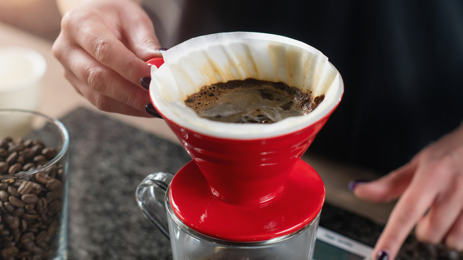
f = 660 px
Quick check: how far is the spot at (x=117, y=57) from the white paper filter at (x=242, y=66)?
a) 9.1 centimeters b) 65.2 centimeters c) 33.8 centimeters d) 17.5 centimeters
a)
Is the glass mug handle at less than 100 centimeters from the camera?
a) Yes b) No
a)
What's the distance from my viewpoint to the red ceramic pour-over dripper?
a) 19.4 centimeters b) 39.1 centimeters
b)
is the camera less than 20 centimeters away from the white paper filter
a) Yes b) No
b)
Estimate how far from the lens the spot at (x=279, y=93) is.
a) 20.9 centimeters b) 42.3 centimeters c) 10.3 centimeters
b)
